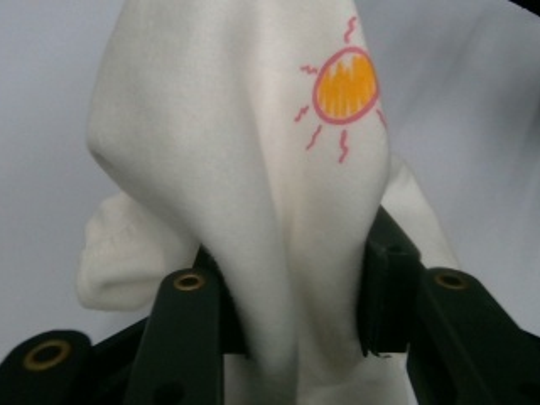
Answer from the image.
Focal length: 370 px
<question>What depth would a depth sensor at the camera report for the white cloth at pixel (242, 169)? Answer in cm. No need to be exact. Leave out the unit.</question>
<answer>7</answer>
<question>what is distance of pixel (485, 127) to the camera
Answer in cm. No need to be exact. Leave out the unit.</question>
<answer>32</answer>
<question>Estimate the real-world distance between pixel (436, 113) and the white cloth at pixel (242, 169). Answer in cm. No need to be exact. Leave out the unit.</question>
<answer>29</answer>
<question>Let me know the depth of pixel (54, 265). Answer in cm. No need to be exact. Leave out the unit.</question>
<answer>22</answer>
